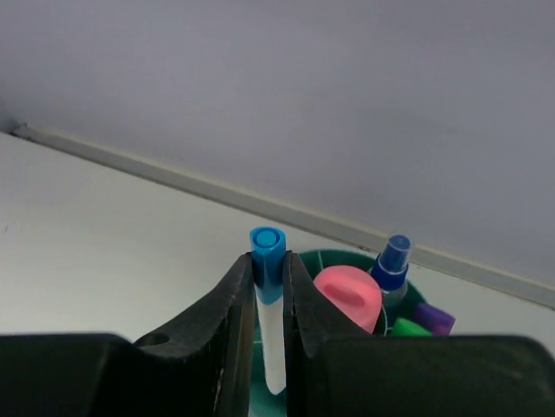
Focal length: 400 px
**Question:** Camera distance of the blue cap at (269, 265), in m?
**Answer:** about 0.137 m

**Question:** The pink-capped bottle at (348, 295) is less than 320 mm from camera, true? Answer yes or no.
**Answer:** yes

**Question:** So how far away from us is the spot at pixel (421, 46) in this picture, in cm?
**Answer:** about 31.1 cm

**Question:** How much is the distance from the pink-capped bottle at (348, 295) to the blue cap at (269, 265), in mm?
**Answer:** about 98 mm

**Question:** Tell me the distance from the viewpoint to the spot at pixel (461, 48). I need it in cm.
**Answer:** about 30.0 cm

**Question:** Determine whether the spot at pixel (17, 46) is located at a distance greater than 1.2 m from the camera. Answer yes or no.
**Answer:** no

